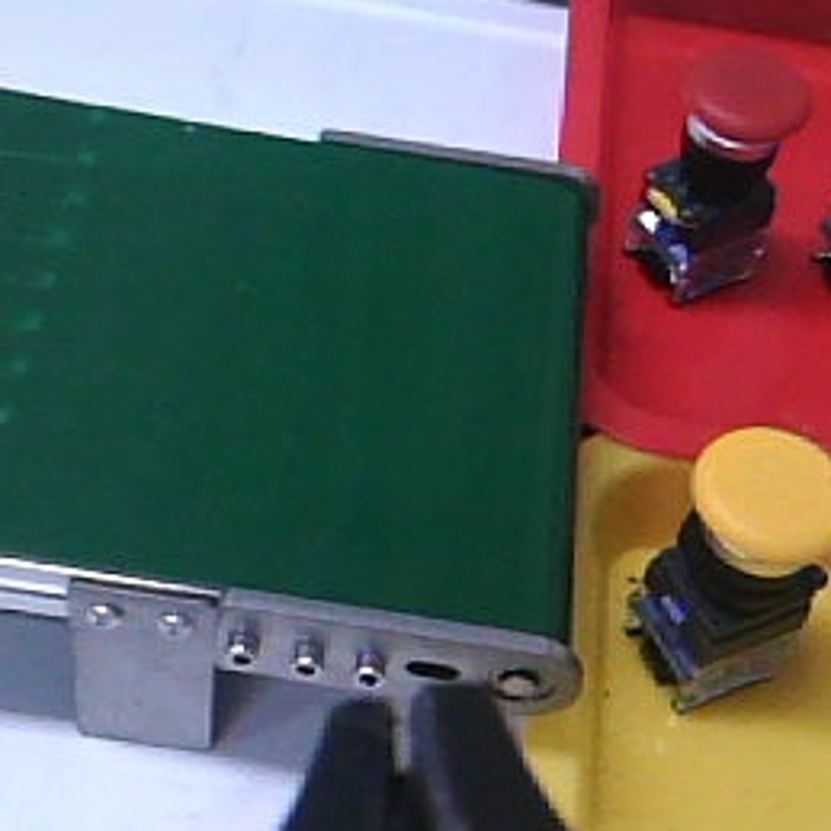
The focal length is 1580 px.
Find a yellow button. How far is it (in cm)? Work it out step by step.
Location: (771, 495)
Opposite edges: (739, 431), (805, 563)
Span in pixels = √((805 - 739)² + (563 - 431)²) = 148 px
Actual span ≈ 3.6 cm
Depth = focal length × actual span / span in pixels = 1580 × 3.6 / 148 = 38.4 cm
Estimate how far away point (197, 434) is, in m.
0.367
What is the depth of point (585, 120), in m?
0.511
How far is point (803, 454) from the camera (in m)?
0.372
